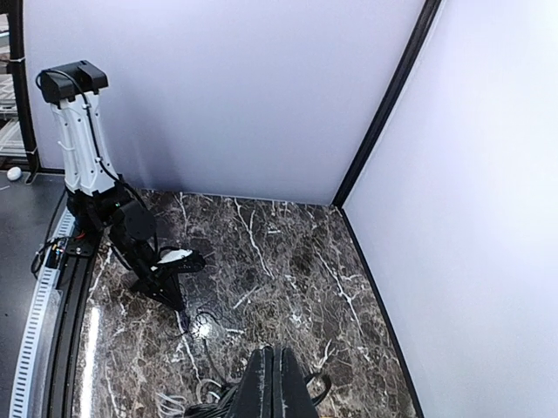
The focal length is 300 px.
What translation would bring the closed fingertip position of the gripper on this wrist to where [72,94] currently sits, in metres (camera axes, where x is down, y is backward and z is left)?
(-0.237, -0.290, 0.319)

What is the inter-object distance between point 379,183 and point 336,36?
1.426ft

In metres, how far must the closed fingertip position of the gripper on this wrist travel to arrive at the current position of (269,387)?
0.02

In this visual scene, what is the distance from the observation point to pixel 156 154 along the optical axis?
0.79 m

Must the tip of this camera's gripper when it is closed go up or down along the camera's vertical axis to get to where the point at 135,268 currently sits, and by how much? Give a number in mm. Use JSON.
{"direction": "down", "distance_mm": 56}

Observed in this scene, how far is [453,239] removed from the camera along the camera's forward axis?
561 mm

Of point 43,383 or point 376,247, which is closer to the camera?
point 43,383

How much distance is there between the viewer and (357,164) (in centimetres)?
92.8

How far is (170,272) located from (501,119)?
703 mm

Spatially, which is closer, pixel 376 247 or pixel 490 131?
pixel 490 131

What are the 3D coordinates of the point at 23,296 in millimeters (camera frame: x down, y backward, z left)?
(185, -465, 527)

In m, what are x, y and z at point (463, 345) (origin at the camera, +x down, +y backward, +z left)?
(0.281, -0.485, -0.398)

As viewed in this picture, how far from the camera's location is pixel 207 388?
476 millimetres

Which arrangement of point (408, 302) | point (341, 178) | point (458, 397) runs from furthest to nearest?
point (341, 178), point (408, 302), point (458, 397)

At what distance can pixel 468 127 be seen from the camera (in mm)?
532

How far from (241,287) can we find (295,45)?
593 millimetres

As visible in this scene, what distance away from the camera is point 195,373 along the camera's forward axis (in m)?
0.49

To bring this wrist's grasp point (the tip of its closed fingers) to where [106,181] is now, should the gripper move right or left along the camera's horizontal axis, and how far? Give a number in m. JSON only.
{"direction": "left", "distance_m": 0.293}

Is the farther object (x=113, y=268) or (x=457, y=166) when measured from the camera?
(x=113, y=268)

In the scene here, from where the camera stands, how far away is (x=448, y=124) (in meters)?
0.59

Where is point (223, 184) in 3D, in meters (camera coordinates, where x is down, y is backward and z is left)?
(-0.079, -0.914, 0.146)

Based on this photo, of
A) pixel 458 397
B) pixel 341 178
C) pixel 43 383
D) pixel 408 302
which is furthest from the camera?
pixel 341 178

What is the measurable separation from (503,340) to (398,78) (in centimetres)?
69.5

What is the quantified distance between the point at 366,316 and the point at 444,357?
22.5cm

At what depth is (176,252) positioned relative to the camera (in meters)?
0.52

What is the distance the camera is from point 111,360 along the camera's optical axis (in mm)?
455

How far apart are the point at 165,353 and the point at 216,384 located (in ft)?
0.38
